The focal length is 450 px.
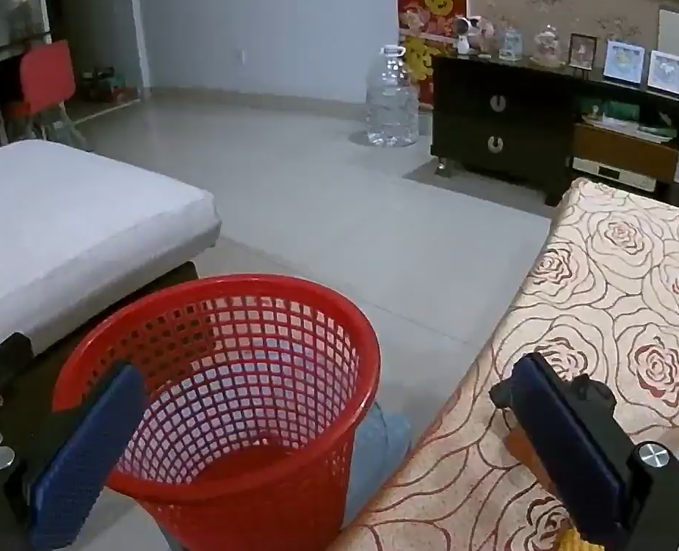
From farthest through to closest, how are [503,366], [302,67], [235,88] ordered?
1. [235,88]
2. [302,67]
3. [503,366]

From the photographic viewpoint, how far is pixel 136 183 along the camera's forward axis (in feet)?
1.984

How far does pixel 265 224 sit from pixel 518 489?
4.016 ft

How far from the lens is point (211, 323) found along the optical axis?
1.195 ft

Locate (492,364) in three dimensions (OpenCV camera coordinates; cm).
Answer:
(12.0, 7.1, 34.0)

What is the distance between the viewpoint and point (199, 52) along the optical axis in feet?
9.068

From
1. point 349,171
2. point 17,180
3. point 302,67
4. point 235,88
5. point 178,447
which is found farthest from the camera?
point 235,88

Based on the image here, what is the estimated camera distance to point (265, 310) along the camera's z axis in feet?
1.185

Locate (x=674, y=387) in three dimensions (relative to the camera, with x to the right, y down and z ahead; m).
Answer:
(0.276, 0.099, 0.290)

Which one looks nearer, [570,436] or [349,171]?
[570,436]

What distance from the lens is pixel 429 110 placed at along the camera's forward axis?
77.36 inches

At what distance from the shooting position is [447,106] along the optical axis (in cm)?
143.6

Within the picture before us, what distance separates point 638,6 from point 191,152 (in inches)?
80.99

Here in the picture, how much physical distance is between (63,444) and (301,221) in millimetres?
1338

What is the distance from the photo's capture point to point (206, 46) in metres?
2.695

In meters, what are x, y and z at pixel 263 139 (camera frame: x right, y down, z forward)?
(-0.364, -0.654, 2.093)

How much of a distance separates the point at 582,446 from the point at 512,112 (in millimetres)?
1442

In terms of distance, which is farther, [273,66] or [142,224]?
[273,66]

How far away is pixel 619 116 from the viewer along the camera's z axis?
116.8cm

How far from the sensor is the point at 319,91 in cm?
232.6

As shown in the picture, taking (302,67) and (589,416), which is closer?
(589,416)

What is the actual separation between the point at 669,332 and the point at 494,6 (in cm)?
167.2

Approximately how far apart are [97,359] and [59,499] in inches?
10.14
